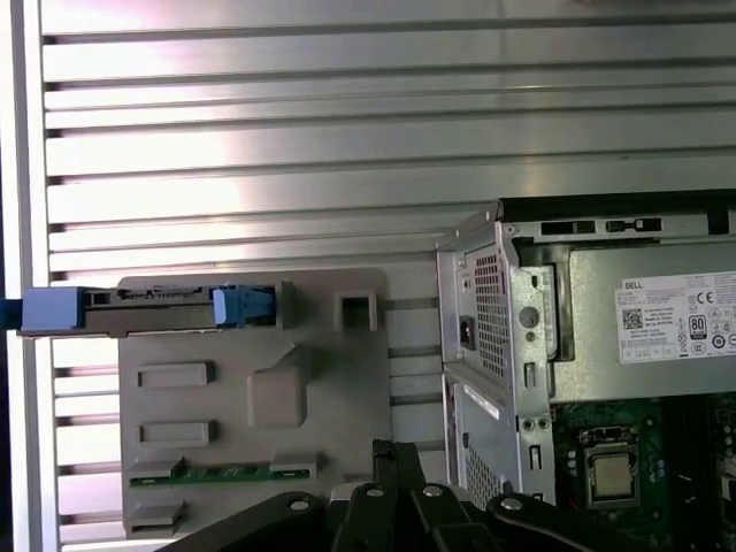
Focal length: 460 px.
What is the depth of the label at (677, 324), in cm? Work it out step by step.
True size ≈ 4.1 cm
Opposite edges: (674, 276), (680, 358)
Size in the image = sqrt((680 - 674)^2 + (358 - 276)^2) = 82 px
Distance from the camera = focal length * true size / size in the image = 460 * 4.1 / 82 = 23.0 cm
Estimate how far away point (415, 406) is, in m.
0.38
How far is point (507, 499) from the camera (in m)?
0.11
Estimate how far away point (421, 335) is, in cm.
38.1
